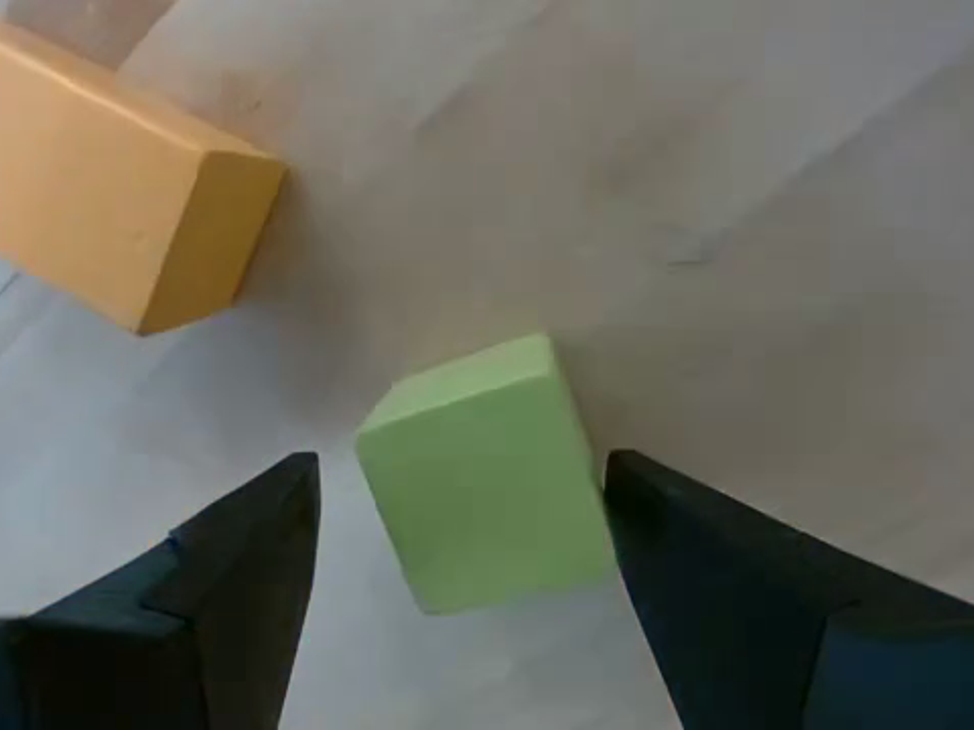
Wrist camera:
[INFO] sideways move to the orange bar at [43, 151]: Left 62 mm.
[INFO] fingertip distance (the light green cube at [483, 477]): 22 mm.
